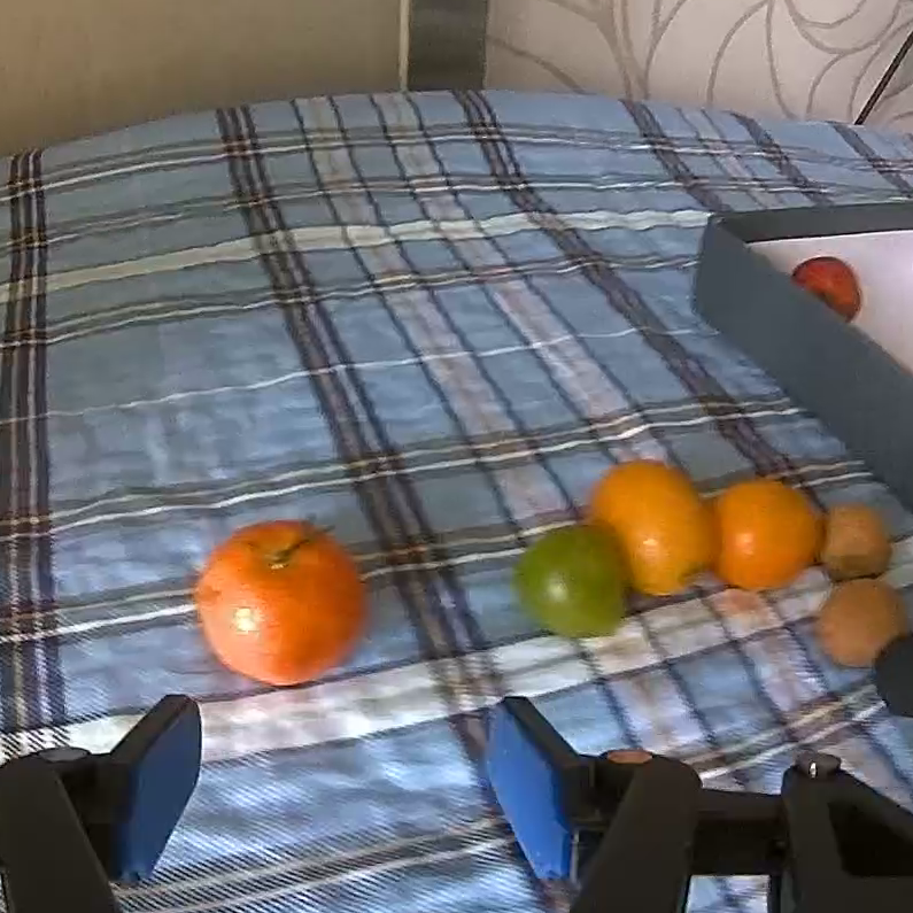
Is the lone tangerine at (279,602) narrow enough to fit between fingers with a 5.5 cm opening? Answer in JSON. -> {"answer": true}
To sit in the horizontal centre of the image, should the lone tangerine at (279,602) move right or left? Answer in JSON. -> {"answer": "right"}
